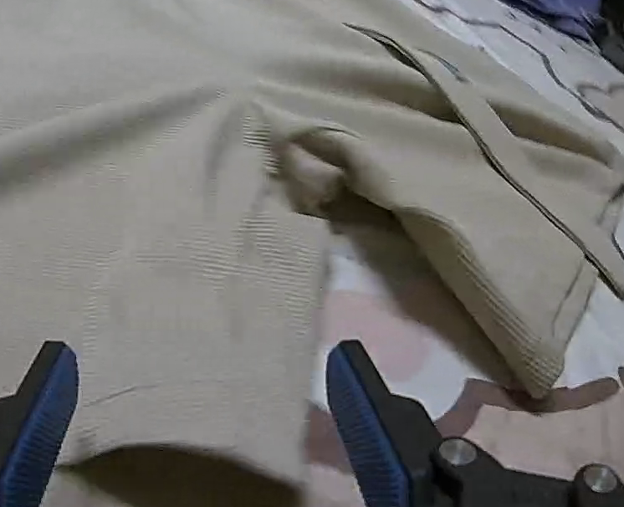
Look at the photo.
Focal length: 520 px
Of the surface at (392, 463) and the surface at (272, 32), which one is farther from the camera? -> The surface at (272, 32)
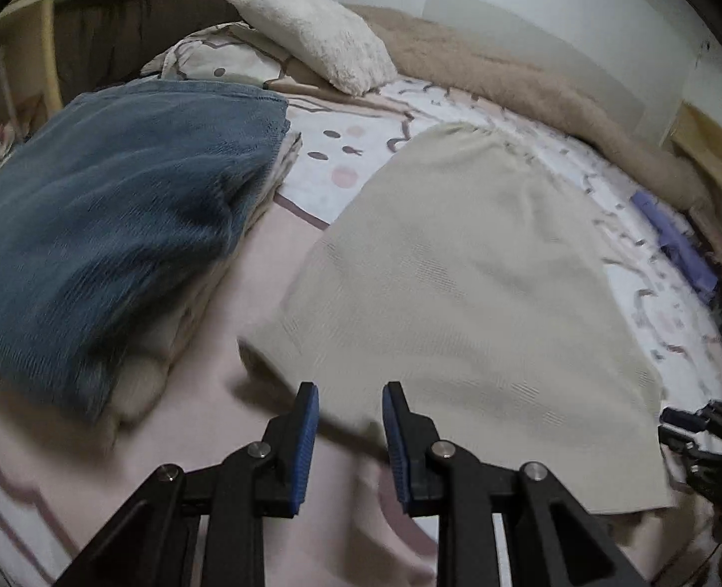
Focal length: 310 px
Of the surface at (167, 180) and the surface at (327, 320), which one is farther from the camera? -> The surface at (327, 320)
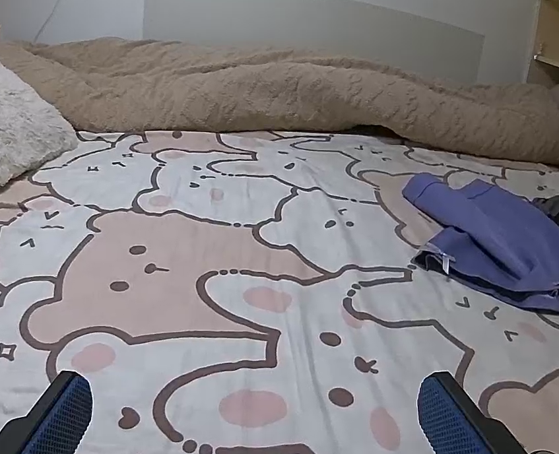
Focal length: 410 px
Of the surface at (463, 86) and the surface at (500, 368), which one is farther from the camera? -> The surface at (463, 86)
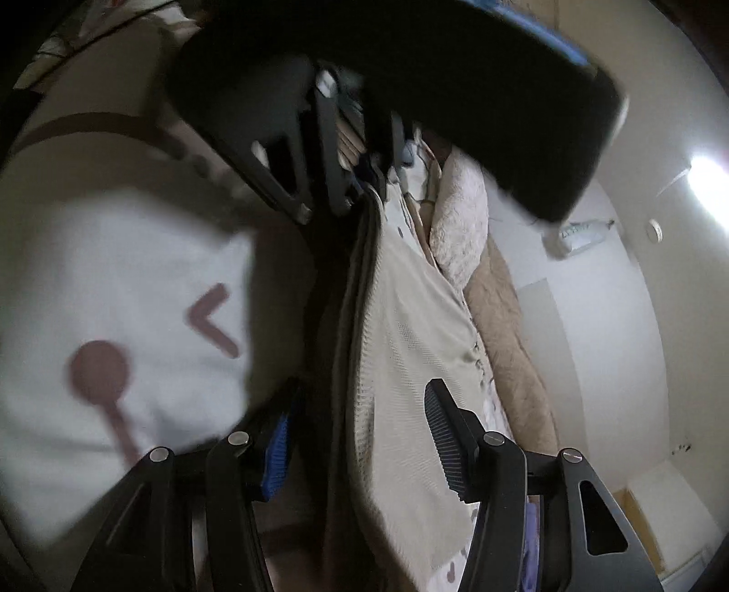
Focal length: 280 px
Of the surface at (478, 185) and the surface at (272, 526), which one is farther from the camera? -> The surface at (478, 185)
